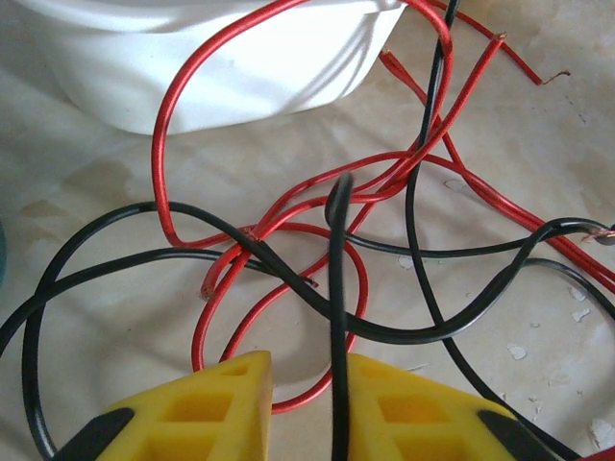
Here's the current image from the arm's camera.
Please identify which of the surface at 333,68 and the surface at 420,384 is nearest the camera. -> The surface at 420,384.
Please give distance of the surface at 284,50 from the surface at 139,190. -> Roughly 7.6 cm.
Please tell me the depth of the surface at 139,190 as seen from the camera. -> Roughly 14.7 cm.
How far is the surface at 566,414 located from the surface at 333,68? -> Roughly 16.1 cm.
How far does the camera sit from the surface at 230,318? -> Roughly 13.2 cm.
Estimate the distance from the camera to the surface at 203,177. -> Roughly 15.5 cm.
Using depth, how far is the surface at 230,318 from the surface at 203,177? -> Roughly 5.9 cm.
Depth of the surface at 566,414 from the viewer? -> Roughly 14.2 cm.
